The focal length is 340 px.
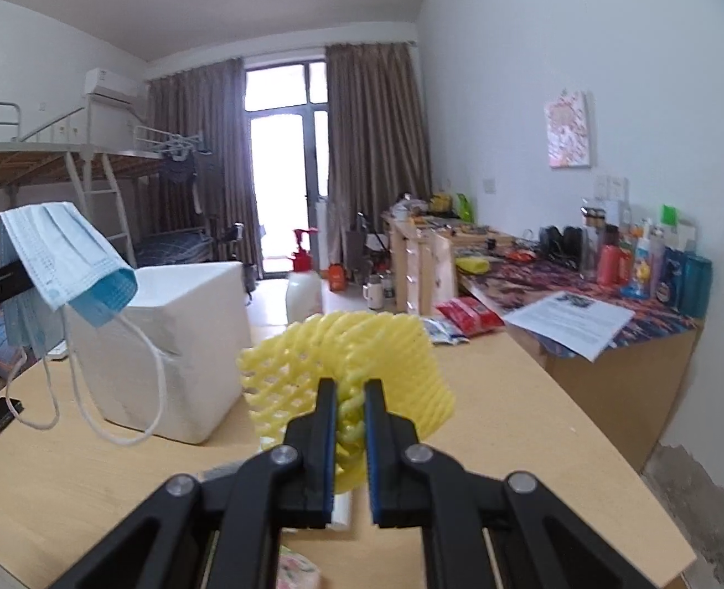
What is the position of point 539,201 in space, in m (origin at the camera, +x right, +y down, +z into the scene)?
(0.842, -0.441, 1.411)

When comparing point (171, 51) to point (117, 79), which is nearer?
point (117, 79)

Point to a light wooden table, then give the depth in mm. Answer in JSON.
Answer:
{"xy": [543, 423], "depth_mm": 323}

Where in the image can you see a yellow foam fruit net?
(349,356)

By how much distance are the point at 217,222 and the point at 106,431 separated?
3677mm

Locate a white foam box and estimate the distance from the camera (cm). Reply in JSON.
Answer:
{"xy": [183, 345], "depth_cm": 28.9}

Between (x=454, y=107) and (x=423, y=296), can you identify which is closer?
(x=423, y=296)

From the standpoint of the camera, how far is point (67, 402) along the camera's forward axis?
0.349 metres

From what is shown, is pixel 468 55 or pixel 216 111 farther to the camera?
pixel 216 111

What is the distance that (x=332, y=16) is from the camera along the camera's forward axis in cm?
288.9

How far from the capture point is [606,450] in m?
0.259

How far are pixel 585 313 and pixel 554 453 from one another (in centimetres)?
44.5

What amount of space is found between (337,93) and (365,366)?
3.899m

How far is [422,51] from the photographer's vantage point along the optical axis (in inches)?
118.81

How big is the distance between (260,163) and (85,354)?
3.820 m

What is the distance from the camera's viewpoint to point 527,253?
43.53 inches

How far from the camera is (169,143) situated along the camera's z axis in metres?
2.561

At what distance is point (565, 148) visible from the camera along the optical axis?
1.113 meters

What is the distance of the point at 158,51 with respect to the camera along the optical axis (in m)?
2.825

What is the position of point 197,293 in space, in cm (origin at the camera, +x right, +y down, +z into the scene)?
(-16.6, -0.2, 31.6)
